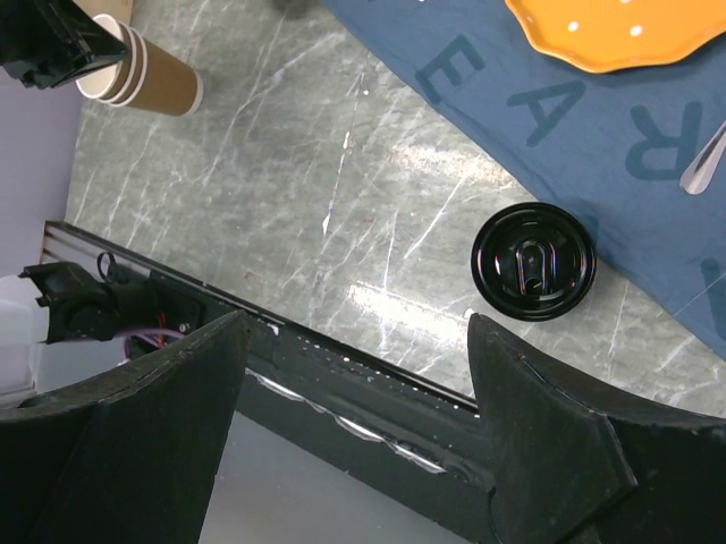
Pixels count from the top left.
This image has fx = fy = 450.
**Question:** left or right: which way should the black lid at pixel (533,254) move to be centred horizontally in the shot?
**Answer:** left

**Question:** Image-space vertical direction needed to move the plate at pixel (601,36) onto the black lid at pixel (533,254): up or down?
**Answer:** down

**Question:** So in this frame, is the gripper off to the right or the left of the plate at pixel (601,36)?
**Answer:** left

